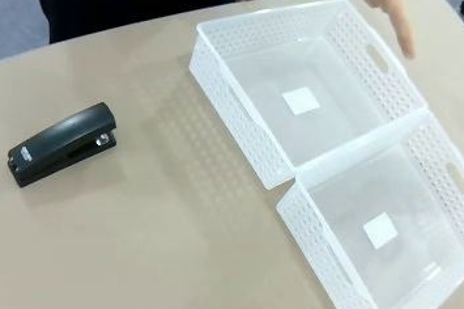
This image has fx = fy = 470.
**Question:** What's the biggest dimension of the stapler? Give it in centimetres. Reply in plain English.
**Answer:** A ruler laid along the stapler would read about 11.7 centimetres.

